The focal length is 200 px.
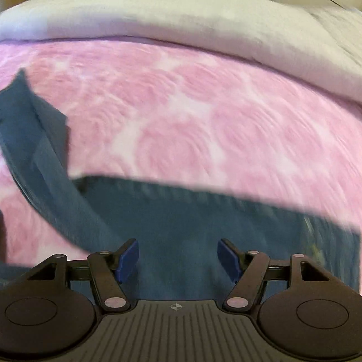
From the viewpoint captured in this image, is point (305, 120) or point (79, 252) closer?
point (79, 252)

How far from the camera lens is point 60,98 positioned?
321 millimetres

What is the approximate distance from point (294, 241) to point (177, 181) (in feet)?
0.549

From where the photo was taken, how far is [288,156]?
0.971 feet

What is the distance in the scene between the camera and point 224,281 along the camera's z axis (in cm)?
19.6

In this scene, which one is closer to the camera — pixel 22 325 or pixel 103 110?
pixel 22 325

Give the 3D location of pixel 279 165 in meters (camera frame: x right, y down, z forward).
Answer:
(0.148, -0.025, 0.286)

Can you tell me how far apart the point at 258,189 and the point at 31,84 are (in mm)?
516

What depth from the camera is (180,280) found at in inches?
7.72

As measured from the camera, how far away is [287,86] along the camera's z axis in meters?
0.387

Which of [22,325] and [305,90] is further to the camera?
[305,90]

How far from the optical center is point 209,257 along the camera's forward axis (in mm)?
209

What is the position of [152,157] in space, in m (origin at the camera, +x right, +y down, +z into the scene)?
(-0.038, -0.031, 0.268)

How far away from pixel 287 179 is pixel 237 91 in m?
0.192

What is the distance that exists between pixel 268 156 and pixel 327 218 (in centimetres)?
13.2

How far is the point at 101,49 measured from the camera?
40.9 cm

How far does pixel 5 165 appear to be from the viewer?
249 millimetres
